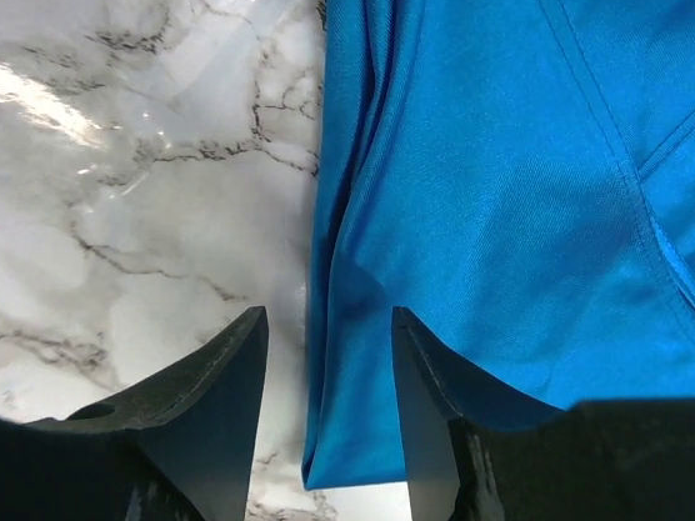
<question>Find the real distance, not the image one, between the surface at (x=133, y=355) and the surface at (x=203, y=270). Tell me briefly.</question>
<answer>Close to 39mm.</answer>
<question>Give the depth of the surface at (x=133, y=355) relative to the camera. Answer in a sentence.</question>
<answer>It's about 162mm away.</answer>
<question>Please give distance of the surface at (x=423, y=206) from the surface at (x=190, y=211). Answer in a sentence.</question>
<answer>They're about 72mm apart.</answer>
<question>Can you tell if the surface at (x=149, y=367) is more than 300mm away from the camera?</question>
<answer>no</answer>
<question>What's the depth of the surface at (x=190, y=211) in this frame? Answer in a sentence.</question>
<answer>The depth is 147mm.</answer>
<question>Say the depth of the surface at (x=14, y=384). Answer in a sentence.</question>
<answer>I'd say 158mm.</answer>
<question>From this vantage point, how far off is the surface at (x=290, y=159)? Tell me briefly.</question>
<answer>Roughly 147mm from the viewpoint.</answer>
